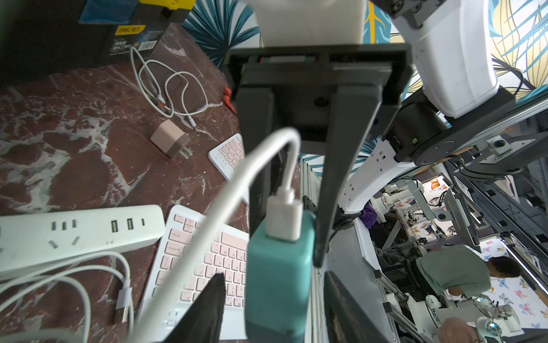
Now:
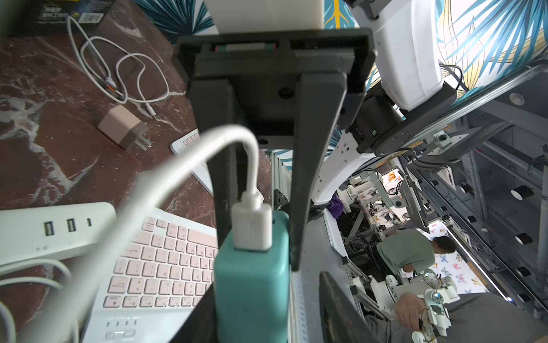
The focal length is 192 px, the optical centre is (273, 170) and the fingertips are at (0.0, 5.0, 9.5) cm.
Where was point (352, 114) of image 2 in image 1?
[385, 125]
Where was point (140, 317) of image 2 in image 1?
[180, 310]
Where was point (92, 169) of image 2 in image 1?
[145, 176]
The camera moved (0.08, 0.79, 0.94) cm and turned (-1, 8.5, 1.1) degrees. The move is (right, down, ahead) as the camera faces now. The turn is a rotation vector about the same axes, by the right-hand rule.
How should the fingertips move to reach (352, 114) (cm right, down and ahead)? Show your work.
Same point in image 1: (385, 125)
Lens distortion: small
Without the rotation = (385, 125) rotated by (1, -8.5, -1.1) degrees = (349, 123)
Shift in y = 123 - 114 = 9 px, too small to triangulate
Depth ≈ 11.6 cm
Right of the camera ≈ 4.8 cm
Down from the camera ≈ -3.2 cm
From the fingertips = (right, down, depth) - fingertips = (4.8, -3.2, 11.6) - (0.0, 5.0, 9.5) = (4.8, -8.2, 2.1) cm
Between the fingers? no
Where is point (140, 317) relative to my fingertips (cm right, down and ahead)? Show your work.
Same point in image 1: (180, 310)
Lens distortion: small
Without the rotation = (180, 310) rotated by (1, -8.5, -1.1) degrees = (146, 319)
Shift in x = 146 - 140 = 6 px, too small to triangulate
Depth ≈ 20.4 cm
Right of the camera ≈ -14.1 cm
Down from the camera ≈ 14.7 cm
From the fingertips = (right, down, depth) - fingertips = (-14.1, 14.7, 20.4) - (0.0, 5.0, 9.5) = (-14.1, 9.7, 10.9) cm
Between the fingers? no
